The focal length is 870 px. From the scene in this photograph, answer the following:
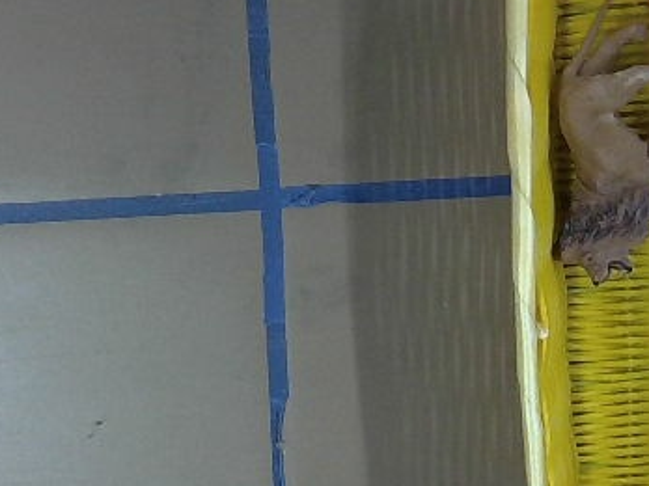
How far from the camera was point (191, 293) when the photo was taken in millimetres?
422

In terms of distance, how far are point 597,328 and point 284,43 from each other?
20.3 cm

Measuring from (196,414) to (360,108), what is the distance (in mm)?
171

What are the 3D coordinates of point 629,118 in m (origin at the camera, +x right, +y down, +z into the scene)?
(0.142, -0.058, 0.416)

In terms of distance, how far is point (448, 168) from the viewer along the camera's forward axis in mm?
420

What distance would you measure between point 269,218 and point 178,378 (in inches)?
3.65

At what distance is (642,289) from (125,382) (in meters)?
0.258

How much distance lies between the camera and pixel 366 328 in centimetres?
42.9

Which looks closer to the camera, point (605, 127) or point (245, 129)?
point (605, 127)

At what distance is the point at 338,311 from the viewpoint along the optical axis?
427mm

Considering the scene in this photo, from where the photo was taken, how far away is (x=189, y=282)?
421mm

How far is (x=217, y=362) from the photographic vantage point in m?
0.428

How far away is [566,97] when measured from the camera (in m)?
0.390

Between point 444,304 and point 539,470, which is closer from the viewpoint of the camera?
point 539,470

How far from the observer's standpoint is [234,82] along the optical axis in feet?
1.343

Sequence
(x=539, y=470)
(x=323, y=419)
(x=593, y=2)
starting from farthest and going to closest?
(x=323, y=419) → (x=593, y=2) → (x=539, y=470)

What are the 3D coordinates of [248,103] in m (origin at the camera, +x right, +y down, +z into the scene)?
(-0.036, -0.066, 0.411)

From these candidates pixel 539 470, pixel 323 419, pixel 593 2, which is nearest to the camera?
pixel 539 470

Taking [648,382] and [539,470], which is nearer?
[539,470]

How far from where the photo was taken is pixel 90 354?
1.389 feet

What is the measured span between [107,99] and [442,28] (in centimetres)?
16.0

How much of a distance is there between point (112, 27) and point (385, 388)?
0.217 metres

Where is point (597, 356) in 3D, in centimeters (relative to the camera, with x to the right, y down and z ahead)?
(13.4, 5.6, 42.7)
